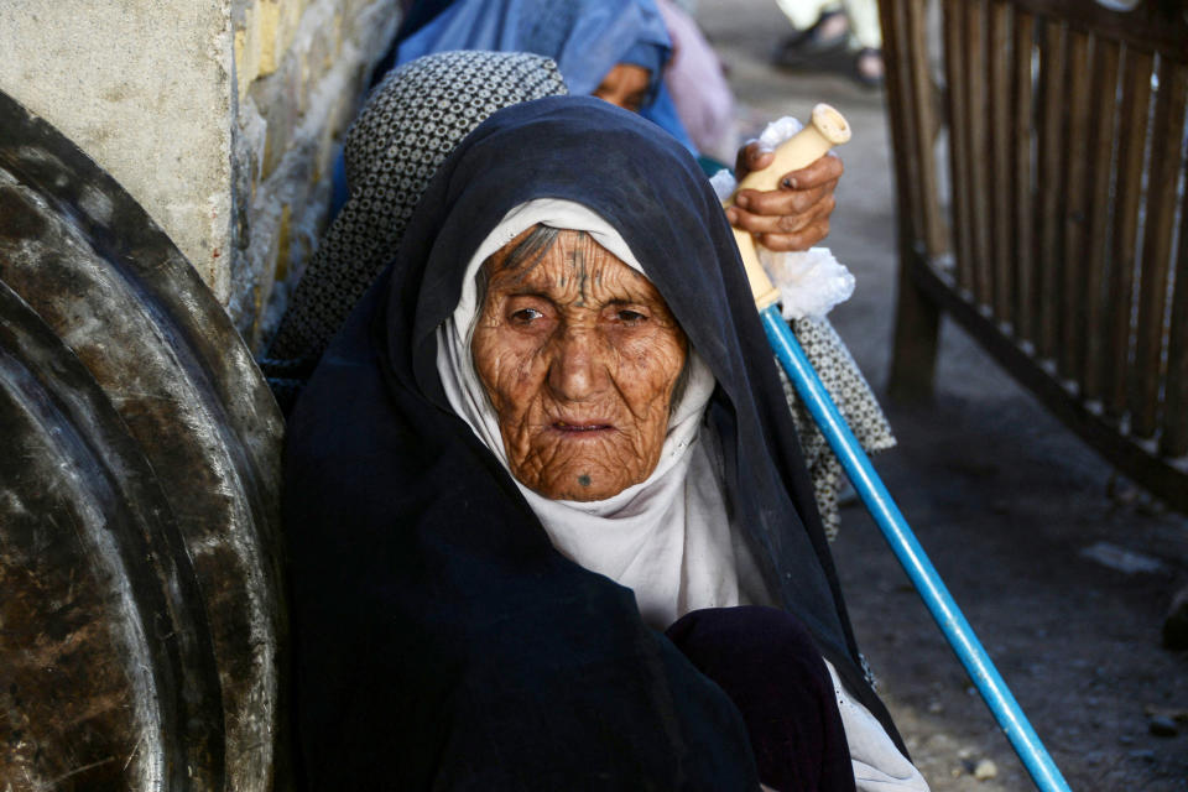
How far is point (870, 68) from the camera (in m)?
10.969
